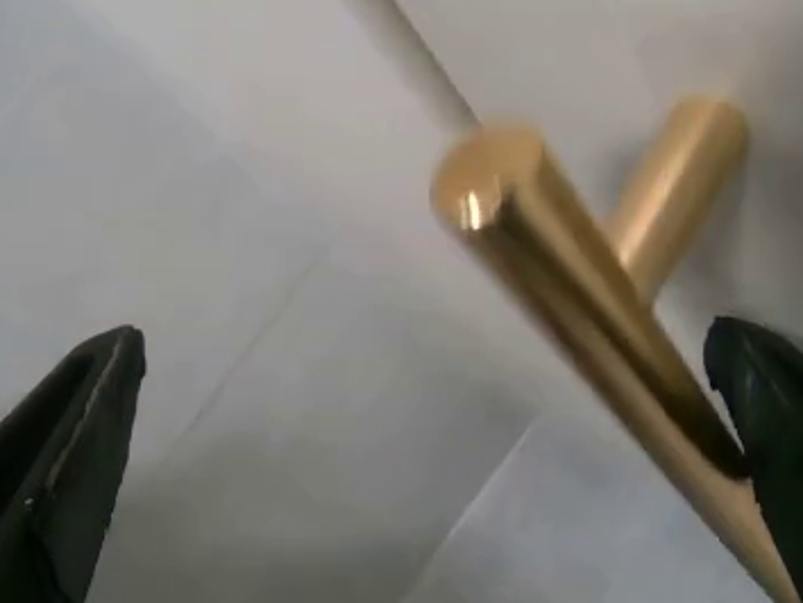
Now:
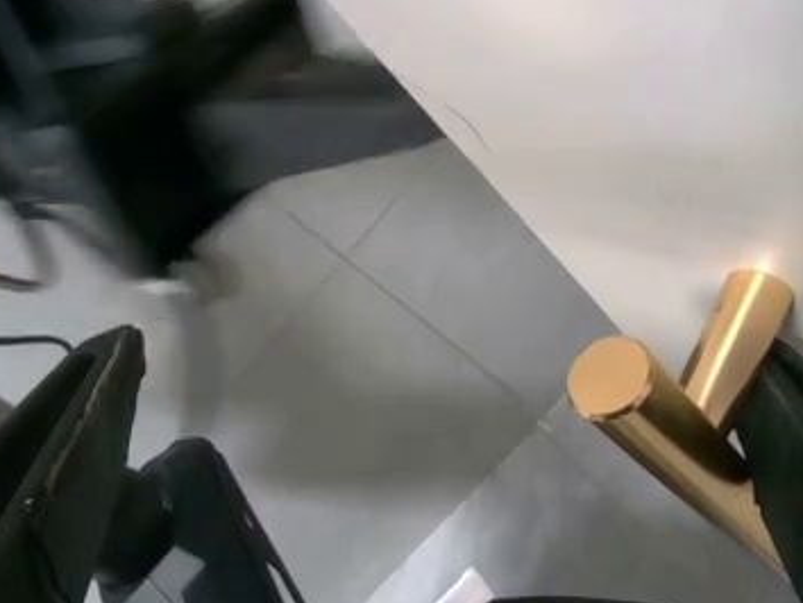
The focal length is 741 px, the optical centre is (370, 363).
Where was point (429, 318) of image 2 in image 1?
[287, 482]
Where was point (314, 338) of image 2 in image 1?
[158, 519]
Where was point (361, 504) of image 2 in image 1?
out of view
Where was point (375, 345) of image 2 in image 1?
[230, 518]
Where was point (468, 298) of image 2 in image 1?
[327, 456]
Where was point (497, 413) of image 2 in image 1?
[375, 569]
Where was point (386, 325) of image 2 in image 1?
[240, 495]
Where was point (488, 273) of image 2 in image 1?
[345, 428]
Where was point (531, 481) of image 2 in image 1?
out of view
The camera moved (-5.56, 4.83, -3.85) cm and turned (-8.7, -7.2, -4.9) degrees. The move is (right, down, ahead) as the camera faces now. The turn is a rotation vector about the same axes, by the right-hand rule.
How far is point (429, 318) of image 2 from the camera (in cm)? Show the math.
Match in image 1: (287, 482)
Lens distortion: small
Corrected for the turn = (287, 482) rotated by (8.7, 7.2, 4.9) degrees = (376, 365)
Disparity in x = 376 - 429 = -53 px
Pixels from centre = 376 - 370 = 6 px
Depth = (focal length × move right - pixels from centre × move ahead) / disparity = (741 × (-5.56) - 6 × (-3.85)) / (-53) = (-4119.96 - (-23.1)) / (-53) = -4096.86 / (-53) = 77.3 cm
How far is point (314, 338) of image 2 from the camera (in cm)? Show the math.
Match in image 1: (158, 519)
Lens distortion: small
Corrected for the turn = (158, 519) rotated by (8.7, 7.2, 4.9) degrees = (251, 388)
Disparity in x = 251 - 314 = -63 px
Pixels from centre = 251 - 370 = -119 px
Depth = (focal length × move right - pixels from centre × move ahead) / disparity = (741 × (-5.56) - (-119) × (-3.85)) / (-63) = (-4119.96 - 458.15) / (-63) = -4578.11 / (-63) = 72.7 cm
